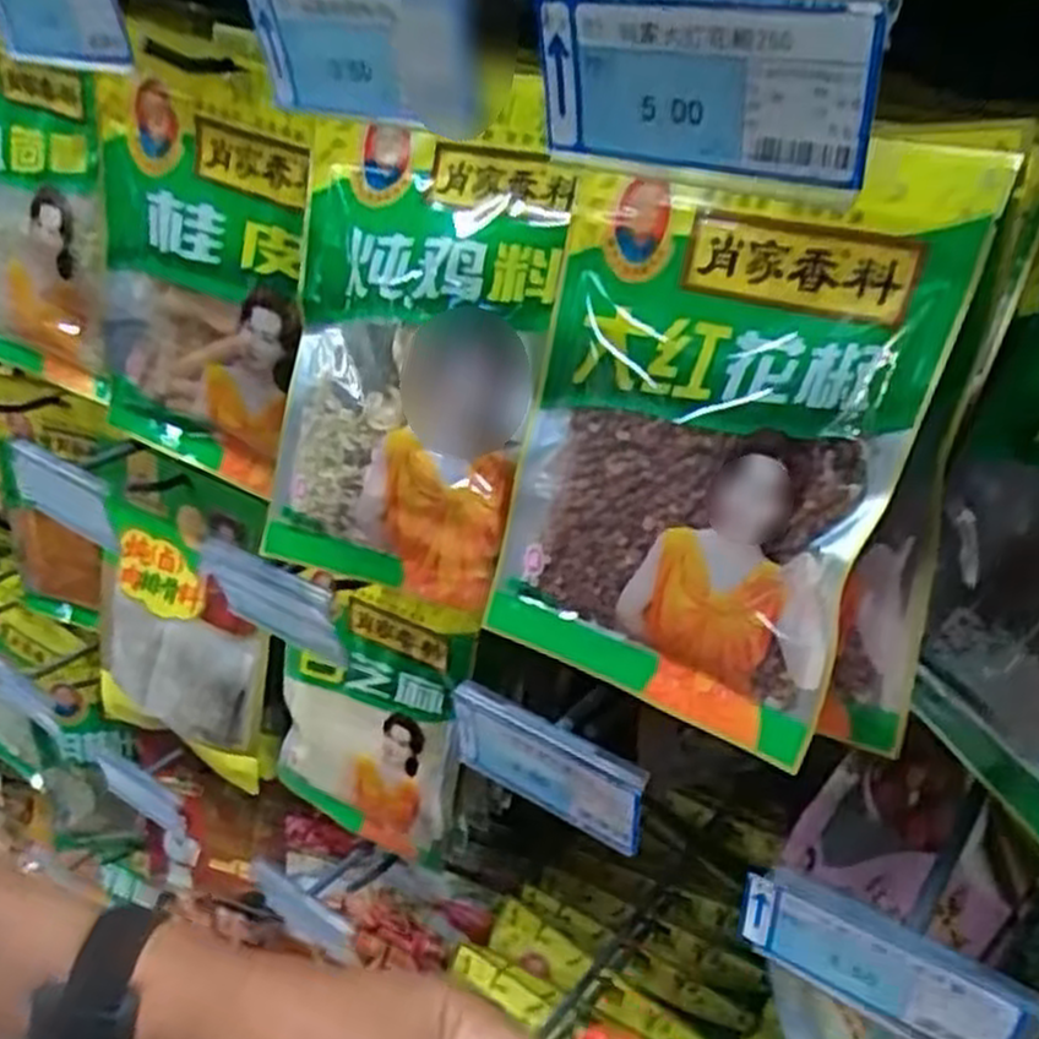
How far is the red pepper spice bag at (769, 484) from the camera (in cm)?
30.3
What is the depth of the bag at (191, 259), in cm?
47.6
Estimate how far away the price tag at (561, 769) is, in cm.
37.4
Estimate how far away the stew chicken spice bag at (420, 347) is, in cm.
36.6
